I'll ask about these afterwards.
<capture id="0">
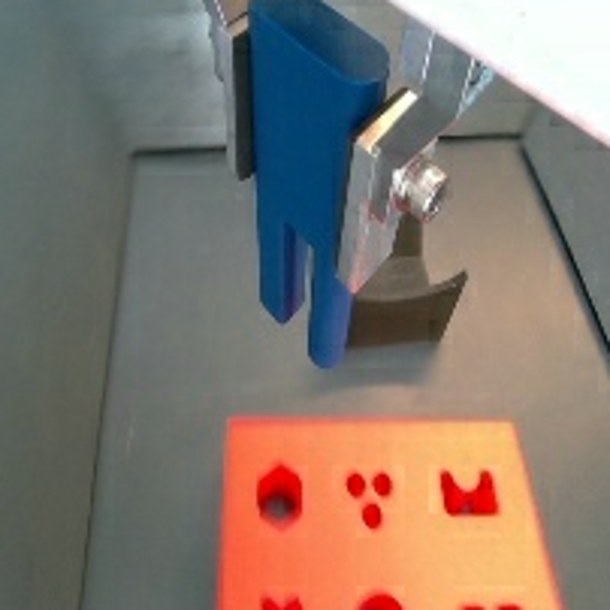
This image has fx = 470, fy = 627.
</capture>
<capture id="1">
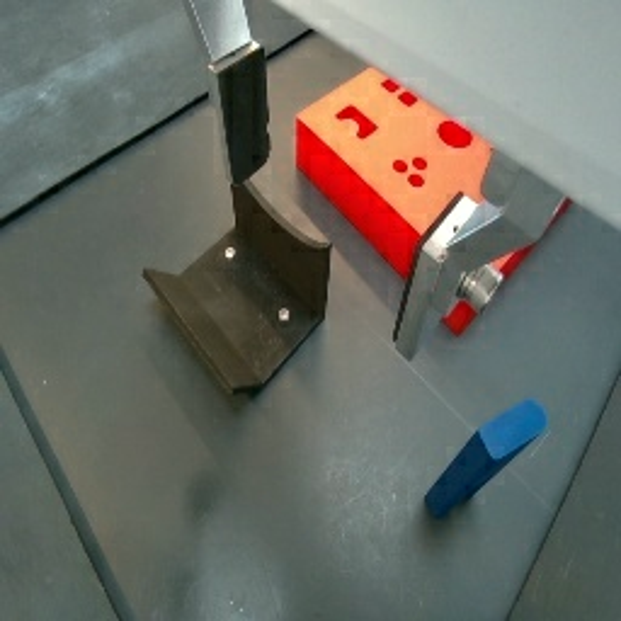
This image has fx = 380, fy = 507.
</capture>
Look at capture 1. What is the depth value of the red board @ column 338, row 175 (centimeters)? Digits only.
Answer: 38.5
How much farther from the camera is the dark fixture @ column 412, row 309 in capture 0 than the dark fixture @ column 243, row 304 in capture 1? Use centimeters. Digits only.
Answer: 9.7
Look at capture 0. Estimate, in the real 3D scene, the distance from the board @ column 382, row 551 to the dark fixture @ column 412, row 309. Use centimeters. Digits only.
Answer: 17.1
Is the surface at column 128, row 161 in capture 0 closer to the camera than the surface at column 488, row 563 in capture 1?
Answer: no
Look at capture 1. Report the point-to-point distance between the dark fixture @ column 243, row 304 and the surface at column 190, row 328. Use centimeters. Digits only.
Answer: 6.0
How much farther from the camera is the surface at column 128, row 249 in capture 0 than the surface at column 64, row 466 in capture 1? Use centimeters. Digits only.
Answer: 21.9
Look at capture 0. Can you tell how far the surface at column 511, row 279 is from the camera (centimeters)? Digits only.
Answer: 52.6
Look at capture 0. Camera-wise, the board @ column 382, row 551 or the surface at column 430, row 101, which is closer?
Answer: surface at column 430, row 101
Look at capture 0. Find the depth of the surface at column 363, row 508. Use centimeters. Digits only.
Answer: 35.0
